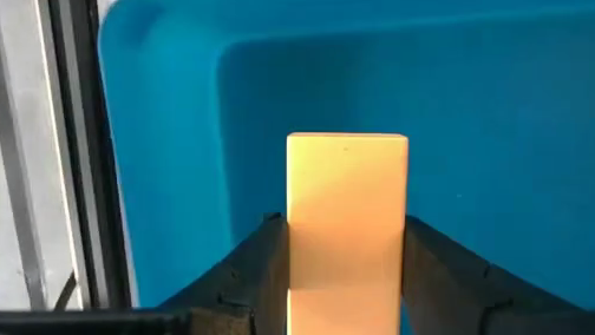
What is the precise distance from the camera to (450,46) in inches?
7.25

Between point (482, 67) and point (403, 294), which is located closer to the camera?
point (403, 294)

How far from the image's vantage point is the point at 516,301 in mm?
59

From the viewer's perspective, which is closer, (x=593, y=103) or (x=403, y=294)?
(x=403, y=294)

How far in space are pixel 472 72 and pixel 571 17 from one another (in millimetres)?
48

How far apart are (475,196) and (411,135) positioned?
47 mm

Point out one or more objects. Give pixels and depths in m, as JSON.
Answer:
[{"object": "orange block", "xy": [347, 244], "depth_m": 0.097}]

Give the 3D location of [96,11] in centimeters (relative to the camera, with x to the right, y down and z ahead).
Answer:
(-11.9, -9.3, 22.8)

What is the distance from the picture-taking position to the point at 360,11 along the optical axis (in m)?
0.180

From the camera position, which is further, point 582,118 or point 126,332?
point 582,118

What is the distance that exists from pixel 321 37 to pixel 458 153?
94mm

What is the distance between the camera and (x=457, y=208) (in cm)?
20.3

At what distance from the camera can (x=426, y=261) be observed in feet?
0.265

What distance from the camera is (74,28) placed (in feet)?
0.731

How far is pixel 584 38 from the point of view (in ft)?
0.556

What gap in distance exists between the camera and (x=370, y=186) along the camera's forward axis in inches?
3.79

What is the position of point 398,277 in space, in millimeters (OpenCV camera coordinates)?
(26, 28, 97)
